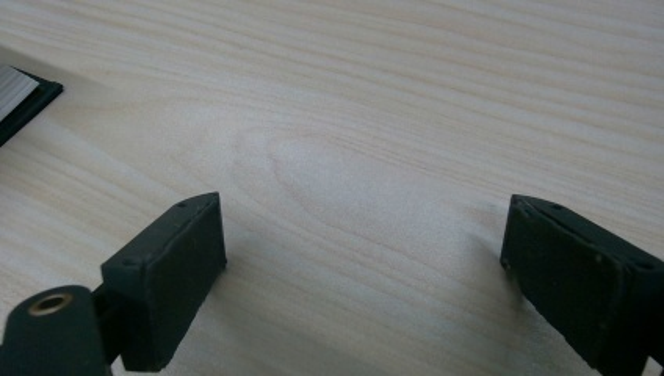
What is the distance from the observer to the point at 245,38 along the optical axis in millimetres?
149

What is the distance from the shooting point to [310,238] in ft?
0.34

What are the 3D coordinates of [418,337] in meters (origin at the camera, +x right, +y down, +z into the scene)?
(0.023, 0.040, 0.091)

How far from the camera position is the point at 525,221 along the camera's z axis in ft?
0.26

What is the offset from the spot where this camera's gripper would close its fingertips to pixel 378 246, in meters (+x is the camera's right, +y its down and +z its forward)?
(0.005, 0.011, -0.009)

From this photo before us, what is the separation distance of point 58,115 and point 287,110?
0.287 ft

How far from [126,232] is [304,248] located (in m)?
0.06

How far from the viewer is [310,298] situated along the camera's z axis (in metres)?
0.10

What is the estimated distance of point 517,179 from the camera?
4.48 inches

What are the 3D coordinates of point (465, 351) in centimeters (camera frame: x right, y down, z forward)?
(3.5, 4.3, 8.9)

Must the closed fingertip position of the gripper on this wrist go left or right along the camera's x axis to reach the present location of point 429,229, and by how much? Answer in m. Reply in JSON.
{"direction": "right", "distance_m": 0.022}

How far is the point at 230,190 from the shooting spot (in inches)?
4.44

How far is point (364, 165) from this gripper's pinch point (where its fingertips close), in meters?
0.01

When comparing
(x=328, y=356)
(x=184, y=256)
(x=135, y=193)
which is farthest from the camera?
(x=135, y=193)

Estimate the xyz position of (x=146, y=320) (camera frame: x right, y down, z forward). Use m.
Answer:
(-0.032, 0.023, 0.058)

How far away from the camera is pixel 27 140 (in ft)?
0.41

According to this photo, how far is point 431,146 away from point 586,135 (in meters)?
0.06

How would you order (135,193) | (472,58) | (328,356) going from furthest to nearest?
(472,58) > (135,193) > (328,356)

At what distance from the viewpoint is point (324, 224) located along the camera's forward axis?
107 mm

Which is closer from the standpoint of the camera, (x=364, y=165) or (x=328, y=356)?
(x=328, y=356)

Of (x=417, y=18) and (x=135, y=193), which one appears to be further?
(x=417, y=18)

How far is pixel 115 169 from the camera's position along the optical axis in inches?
4.60

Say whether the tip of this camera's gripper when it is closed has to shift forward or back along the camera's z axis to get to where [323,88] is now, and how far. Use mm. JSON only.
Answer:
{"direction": "forward", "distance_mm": 22}

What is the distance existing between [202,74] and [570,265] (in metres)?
0.14

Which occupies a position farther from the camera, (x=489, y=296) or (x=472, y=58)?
(x=472, y=58)

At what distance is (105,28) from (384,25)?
4.96 inches
